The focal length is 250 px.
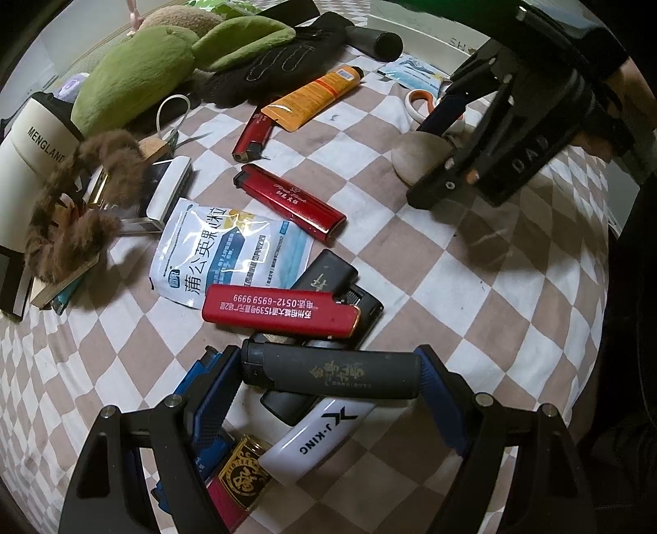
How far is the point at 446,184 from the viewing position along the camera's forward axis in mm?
135

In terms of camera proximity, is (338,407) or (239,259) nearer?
(338,407)

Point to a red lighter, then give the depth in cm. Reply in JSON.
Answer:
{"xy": [279, 309], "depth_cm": 13.3}

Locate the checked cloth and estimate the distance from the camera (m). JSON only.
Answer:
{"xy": [472, 287], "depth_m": 0.162}

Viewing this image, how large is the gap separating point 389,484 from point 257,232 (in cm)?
18.7

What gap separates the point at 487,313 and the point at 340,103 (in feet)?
0.811

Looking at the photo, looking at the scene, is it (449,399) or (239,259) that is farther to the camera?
(239,259)

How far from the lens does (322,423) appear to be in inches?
4.04

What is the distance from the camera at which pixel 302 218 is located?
0.161m

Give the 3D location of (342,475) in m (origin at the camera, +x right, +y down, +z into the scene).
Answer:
(0.010, 0.122, 0.125)

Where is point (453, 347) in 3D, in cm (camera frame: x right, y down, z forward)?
(8.6, 4.4, 15.0)

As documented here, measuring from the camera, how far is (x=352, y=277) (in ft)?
0.486

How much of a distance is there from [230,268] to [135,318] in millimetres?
102

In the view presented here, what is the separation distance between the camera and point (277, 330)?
0.134m

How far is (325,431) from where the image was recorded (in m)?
0.102

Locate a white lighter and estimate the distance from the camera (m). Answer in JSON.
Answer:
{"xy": [320, 443], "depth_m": 0.101}

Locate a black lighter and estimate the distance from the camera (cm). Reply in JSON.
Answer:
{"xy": [328, 376], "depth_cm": 10.1}

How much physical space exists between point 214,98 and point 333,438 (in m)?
0.334

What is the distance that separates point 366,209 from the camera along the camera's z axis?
185mm

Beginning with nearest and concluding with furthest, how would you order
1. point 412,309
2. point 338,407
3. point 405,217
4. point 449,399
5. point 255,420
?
point 449,399, point 338,407, point 255,420, point 412,309, point 405,217

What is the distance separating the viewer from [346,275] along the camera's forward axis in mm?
146
